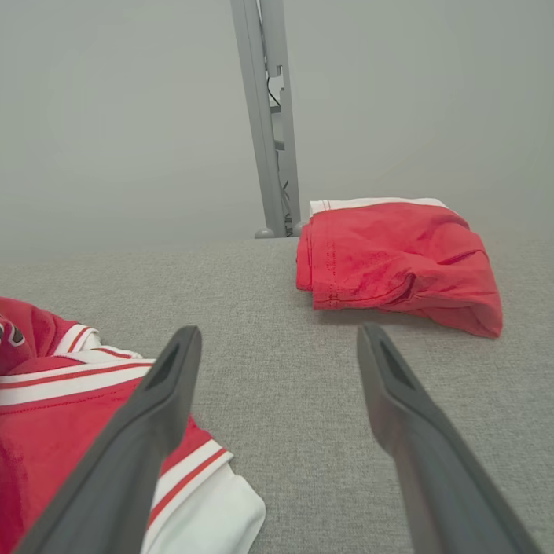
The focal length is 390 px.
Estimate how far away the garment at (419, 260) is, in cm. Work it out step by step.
True size ≈ 14.0 cm
Edges: (299, 241), (492, 273)
Size in the image = sqrt((492 - 299)^2 + (273 - 241)^2) = 196 px
Depth = focal length * true size / size in the image = 390 * 14.0 / 196 = 27.9 cm
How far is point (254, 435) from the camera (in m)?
0.217
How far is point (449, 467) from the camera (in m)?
0.065
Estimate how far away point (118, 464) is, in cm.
6.5
